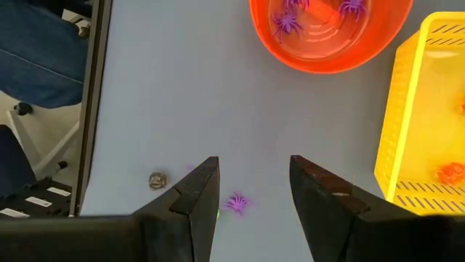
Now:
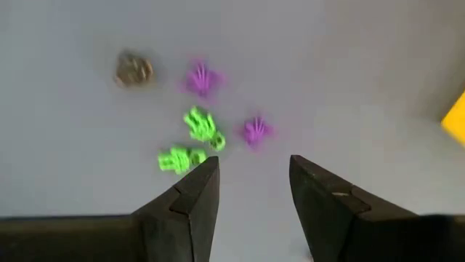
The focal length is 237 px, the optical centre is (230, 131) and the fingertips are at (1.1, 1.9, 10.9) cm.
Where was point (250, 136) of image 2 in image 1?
[234, 207]
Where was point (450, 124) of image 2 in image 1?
[377, 174]
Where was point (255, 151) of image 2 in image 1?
[241, 216]
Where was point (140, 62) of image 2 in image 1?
[161, 177]
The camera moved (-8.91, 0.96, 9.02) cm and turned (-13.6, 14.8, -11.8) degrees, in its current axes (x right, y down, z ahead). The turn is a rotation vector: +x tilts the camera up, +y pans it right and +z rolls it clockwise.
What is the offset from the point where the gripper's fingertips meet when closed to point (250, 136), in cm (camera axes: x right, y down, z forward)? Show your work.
Match in image 1: (234, 207)
Lens distortion: small
With the camera's turn undone = (234, 207) rotated by (13.6, -14.8, 11.8) degrees = (163, 143)
Shift in x = 163 - 250 = -87 px
Pixels from centre = 163 - 230 = -67 px
Depth = (focal length × move right - pixels from centre × move ahead) / shift = (237 × (-8.91) - (-67) × 9.02) / (-87) = (-2111.67 - (-604.34)) / (-87) = -1507.33 / (-87) = 17.3 cm
Right of the camera = (x - centre x) × depth / focal length = (250 - 230) × 17.3 / 237 = 1.5 cm
Down from the camera = (y - centre y) × depth / focal length = (136 - 131) × 17.3 / 237 = 0.4 cm
From the fingertips = (right, down, depth) - fingertips = (1.5, 0.4, 17.3) - (1.1, 1.9, 10.9) = (0.4, -1.5, 6.4) cm
Between the fingers? no
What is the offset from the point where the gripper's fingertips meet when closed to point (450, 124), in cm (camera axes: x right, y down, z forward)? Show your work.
Match in image 1: (377, 174)
Lens distortion: small
With the camera's turn undone = (377, 174) rotated by (13.6, -14.8, 11.8) degrees = (296, 135)
Shift in x = 296 - 450 = -154 px
Pixels from centre = 296 - 230 = 66 px
Depth = (focal length × move right - pixels from centre × move ahead) / shift = (237 × (-8.91) - 66 × 9.02) / (-154) = (-2111.67 - 595.32) / (-154) = -2706.99 / (-154) = 17.6 cm
Right of the camera ≈ 16.6 cm
Down from the camera ≈ -0.5 cm
From the fingertips = (right, down, depth) - fingertips = (16.6, -0.5, 17.6) - (1.1, 1.9, 10.9) = (15.5, -2.4, 6.7) cm
Between the fingers? no
